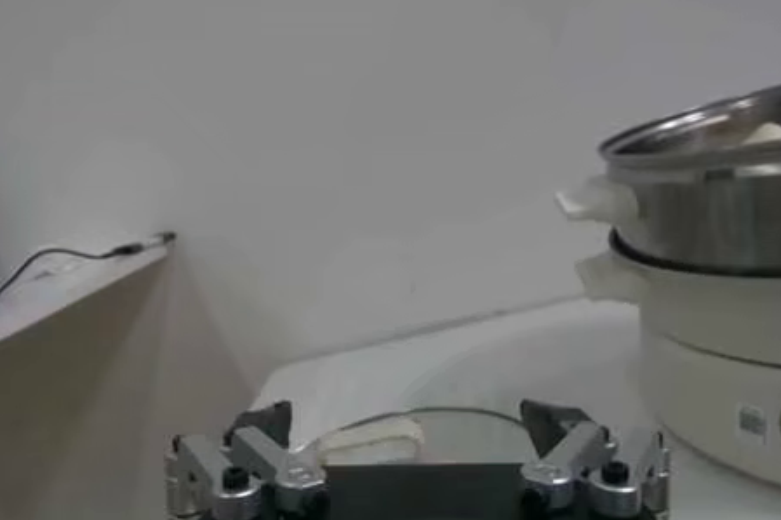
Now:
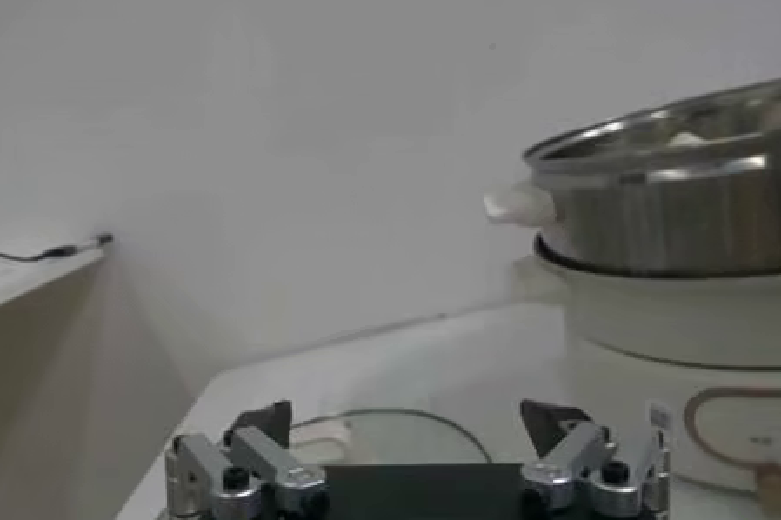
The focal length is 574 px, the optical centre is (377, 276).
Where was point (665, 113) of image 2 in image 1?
[750, 102]
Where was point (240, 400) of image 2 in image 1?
[302, 396]
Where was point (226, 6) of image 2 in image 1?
[286, 5]
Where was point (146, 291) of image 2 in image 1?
[209, 287]
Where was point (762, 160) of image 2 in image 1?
out of view
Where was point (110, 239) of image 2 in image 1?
[173, 236]
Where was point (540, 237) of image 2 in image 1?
[615, 233]
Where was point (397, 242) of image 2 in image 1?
[456, 238]
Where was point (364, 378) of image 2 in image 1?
[425, 375]
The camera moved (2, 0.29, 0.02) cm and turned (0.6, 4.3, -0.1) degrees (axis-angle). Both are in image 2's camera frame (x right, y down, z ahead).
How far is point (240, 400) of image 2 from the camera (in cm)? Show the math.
In image 1: (302, 396)
Lens distortion: small
With the camera's turn undone = (302, 396) rotated by (-0.6, -4.3, 0.1) degrees = (257, 404)
Disparity in x = 257 - 240 = 17 px
Pixels from centre = 257 - 377 = -120 px
Depth = (focal length * move right - pixels from centre * move ahead) / disparity = (574 * 2 - (-120) * 0.02) / 17 = (1148 - (-2.4)) / 17 = 1150.4 / 17 = 67.7 cm
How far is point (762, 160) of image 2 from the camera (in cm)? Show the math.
In image 1: out of view, so can't triangulate
Depth by eye: about 27.4 cm
